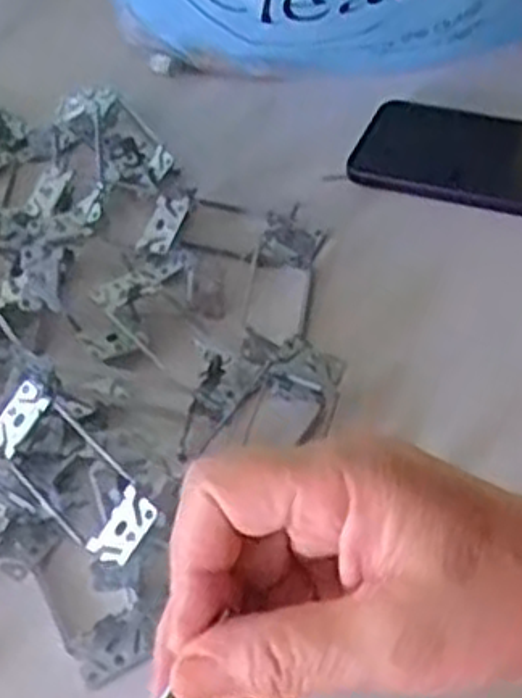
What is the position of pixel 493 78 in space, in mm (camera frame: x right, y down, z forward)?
(165, -192, 704)

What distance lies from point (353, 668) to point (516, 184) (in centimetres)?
47.7

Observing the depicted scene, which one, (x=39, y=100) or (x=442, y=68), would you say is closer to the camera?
(x=442, y=68)

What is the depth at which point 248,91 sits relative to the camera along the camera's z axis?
0.701m

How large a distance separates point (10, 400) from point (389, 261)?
0.220 metres

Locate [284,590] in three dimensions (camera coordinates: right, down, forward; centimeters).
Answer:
(0.8, 7.6, 32.8)

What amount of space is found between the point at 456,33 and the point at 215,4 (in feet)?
0.552

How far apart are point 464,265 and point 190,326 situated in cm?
15.6

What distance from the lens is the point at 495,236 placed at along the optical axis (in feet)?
1.884

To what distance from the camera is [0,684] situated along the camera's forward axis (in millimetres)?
437

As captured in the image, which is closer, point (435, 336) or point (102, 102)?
point (435, 336)

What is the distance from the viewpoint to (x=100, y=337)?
543 mm

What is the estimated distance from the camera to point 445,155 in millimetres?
696

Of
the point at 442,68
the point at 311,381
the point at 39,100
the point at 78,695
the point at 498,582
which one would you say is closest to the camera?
the point at 498,582

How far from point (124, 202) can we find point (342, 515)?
380 mm

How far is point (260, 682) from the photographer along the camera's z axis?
0.291 meters

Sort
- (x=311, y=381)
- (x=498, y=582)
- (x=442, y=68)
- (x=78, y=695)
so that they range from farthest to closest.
(x=442, y=68), (x=311, y=381), (x=78, y=695), (x=498, y=582)

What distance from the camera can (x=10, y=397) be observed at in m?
0.502

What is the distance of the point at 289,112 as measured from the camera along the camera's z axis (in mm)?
680

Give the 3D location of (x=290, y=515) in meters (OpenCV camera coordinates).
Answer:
(0.009, 0.047, 0.294)

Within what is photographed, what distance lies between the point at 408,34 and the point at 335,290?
20.6cm

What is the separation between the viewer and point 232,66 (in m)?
0.710

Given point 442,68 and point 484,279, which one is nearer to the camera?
point 484,279
